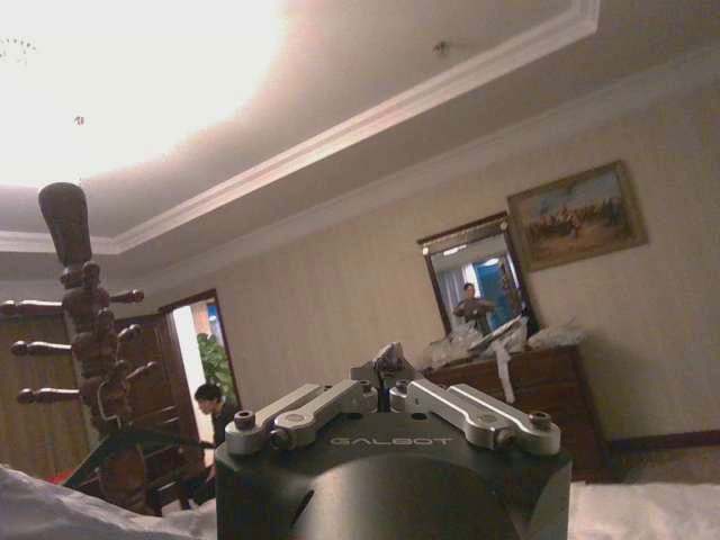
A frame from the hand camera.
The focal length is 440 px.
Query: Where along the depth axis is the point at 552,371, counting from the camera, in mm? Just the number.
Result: 2878
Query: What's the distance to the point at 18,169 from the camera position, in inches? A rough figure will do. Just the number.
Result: 97
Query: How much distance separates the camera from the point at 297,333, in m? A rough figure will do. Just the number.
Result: 4.39
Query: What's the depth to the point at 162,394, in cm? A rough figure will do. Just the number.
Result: 496
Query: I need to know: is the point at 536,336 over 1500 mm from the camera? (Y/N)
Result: Y.
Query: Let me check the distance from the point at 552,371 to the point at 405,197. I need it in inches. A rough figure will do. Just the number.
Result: 73
